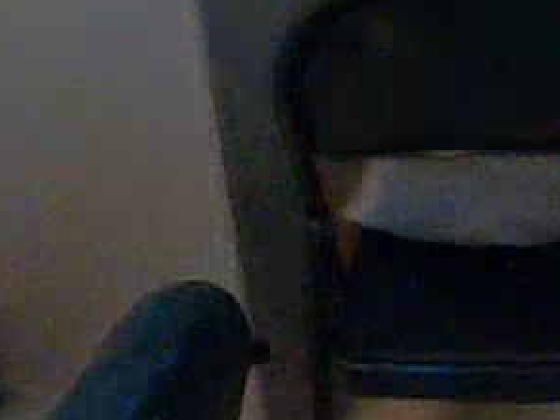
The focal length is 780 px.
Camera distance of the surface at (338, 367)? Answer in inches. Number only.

27.7

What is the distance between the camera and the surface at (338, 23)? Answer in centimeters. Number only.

54.6

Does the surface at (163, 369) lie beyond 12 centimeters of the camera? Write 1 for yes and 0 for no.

0

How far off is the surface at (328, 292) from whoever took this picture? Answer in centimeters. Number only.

73.4

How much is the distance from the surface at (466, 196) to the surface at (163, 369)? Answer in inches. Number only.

27.8

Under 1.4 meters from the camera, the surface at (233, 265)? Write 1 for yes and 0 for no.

1

